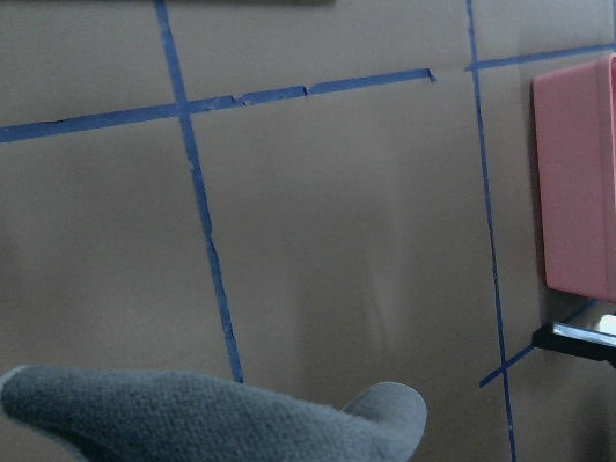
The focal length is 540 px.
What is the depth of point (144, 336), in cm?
41.0
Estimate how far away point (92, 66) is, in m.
0.375
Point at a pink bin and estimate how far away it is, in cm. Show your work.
Location: (594, 107)
Opposite edges: (594, 61), (594, 297)
Apparent size = 297 - 61 = 236 px
True size ≈ 30.3 cm
Distance = focal length · true size / apparent size = 540 · 30.3 / 236 = 69.3 cm
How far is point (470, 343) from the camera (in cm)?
67.2
